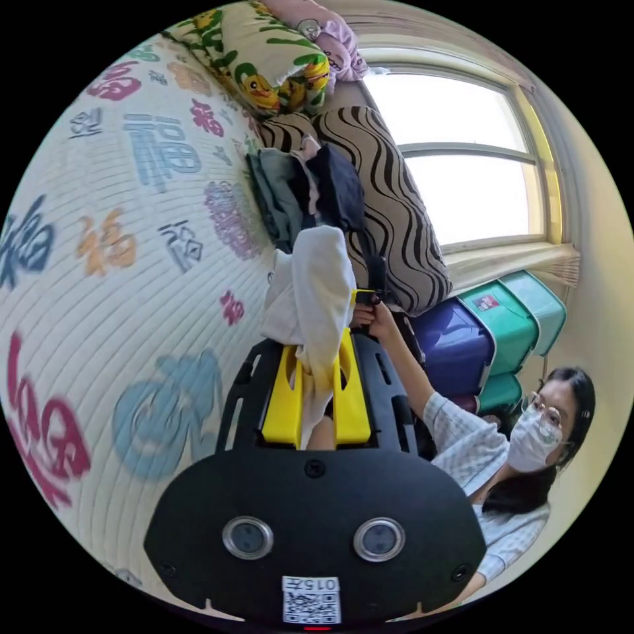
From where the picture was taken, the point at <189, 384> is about 18.0 centimeters away.
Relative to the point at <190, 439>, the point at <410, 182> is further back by 51.4 centimeters.
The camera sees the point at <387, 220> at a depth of 73.1 centimeters.
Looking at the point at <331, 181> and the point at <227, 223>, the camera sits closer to the point at <227, 223>.
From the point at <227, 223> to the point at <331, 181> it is 28.5 centimeters.
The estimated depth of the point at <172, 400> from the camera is 15.2 centimeters.
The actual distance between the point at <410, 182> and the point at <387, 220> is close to 25.1 centimeters.
